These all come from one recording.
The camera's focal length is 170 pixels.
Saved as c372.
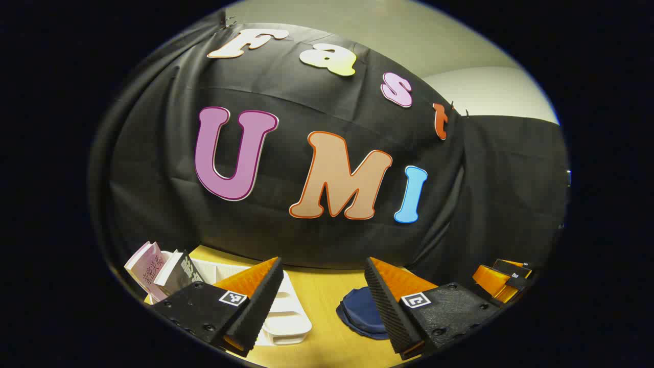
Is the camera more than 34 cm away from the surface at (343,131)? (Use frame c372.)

yes

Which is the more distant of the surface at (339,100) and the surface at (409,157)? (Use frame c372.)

the surface at (409,157)

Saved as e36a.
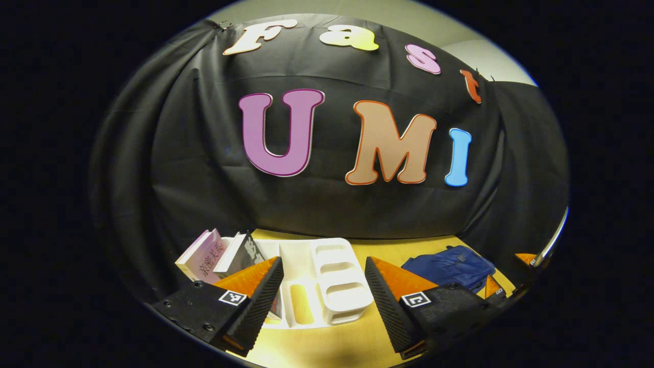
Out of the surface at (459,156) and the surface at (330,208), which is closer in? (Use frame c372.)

the surface at (330,208)

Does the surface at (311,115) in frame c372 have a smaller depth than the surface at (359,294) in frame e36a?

no

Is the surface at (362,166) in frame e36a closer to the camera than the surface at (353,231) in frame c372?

yes

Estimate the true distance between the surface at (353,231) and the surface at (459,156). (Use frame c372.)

approximately 77.6 cm

